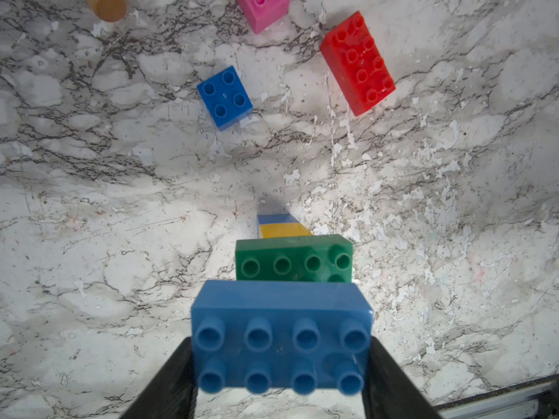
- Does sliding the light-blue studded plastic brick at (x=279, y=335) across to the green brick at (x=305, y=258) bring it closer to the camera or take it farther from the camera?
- farther
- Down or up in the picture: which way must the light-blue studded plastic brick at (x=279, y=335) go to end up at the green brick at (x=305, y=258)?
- up
